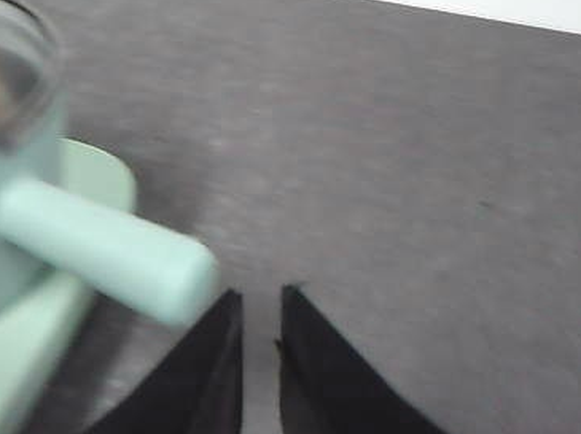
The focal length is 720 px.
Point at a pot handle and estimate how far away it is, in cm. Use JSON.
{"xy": [159, 271], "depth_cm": 24.5}
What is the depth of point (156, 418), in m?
0.081
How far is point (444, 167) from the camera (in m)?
0.508
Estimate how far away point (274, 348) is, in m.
0.370
